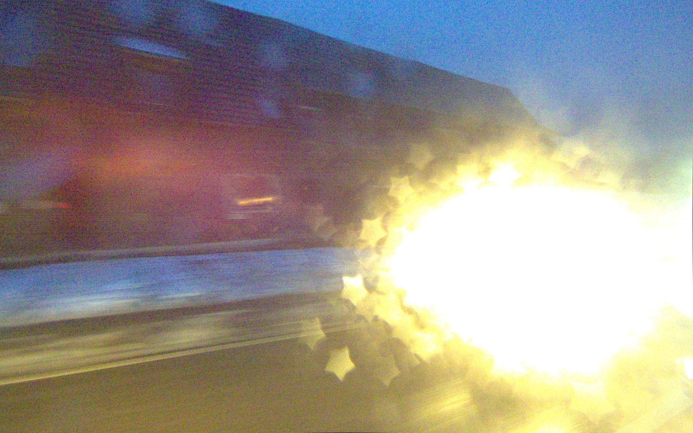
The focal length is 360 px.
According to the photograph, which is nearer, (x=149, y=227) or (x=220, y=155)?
(x=149, y=227)

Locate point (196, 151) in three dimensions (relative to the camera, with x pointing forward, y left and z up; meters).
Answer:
(11.40, 4.89, 2.08)

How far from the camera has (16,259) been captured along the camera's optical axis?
9036mm

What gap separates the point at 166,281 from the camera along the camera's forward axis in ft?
23.9

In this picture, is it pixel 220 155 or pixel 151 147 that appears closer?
pixel 151 147

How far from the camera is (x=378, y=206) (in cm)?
1601

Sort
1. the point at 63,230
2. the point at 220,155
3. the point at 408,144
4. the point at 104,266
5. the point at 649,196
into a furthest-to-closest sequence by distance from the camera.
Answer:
the point at 408,144
the point at 220,155
the point at 63,230
the point at 104,266
the point at 649,196

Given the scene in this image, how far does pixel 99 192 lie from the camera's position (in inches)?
395

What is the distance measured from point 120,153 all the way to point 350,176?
26.5ft

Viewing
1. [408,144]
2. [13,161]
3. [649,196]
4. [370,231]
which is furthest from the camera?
[408,144]

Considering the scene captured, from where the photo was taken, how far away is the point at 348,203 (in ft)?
49.2

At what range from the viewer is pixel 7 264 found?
894 centimetres

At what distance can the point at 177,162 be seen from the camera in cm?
1111

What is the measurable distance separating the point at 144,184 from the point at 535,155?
22270mm

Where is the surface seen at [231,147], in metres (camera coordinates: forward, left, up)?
(11.99, 3.97, 2.32)

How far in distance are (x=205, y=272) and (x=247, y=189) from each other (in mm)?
5049

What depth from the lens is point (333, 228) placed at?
1461 centimetres

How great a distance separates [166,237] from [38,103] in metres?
4.51

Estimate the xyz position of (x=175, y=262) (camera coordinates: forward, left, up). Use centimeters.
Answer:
(933, 457, -109)

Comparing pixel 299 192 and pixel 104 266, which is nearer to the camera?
pixel 104 266

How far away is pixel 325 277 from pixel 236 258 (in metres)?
3.40

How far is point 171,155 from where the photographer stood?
432 inches

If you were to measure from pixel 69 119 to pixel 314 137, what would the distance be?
7.57 metres
